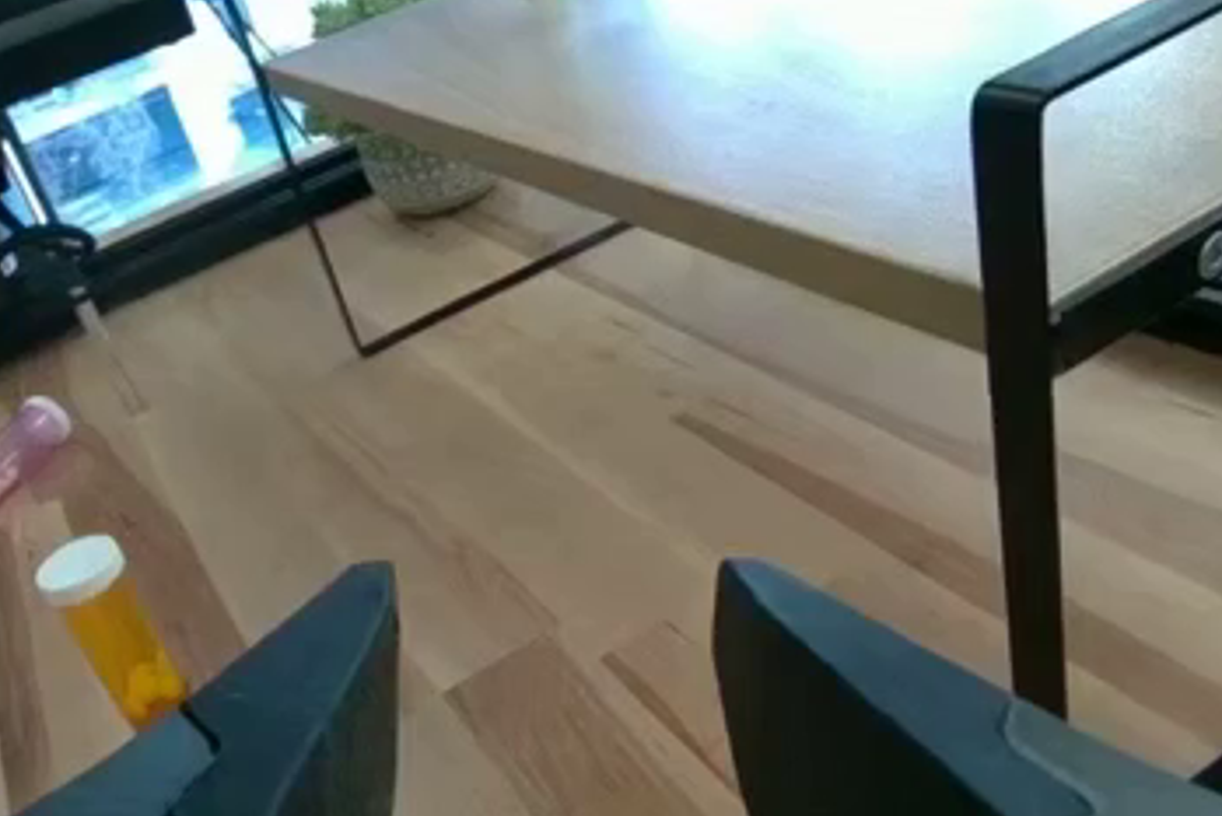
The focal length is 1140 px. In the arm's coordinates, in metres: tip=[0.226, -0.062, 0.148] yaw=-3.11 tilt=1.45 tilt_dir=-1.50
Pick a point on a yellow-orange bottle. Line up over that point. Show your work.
Yellow-orange bottle: at (82, 579)
Spot straight below the gripper: below the picture
Error right in the picture ≈ -0.161 m
Error up in the picture ≈ 0.188 m
Picture right, in the arm's axes = (cos(yaw), sin(yaw)) = (cos(-3.11), sin(-3.11)) = (-1.000, -0.032)
Picture up, in the arm's axes = (-sin(yaw), cos(yaw)) = (0.032, -1.000)
Move = error right × picture right + error up × picture up = -0.161 × (-1.000, -0.032) + 0.188 × (0.032, -1.000) = (0.167, -0.183) m
Target = tip + move = (0.226, -0.062) + (0.167, -0.183) = (0.393, -0.245) m
Distance to move = √(0.167² + (-0.183)²) = 0.248 m
Lined up already (within 0.02 m)? 0.248 ≥ 0.02, so no
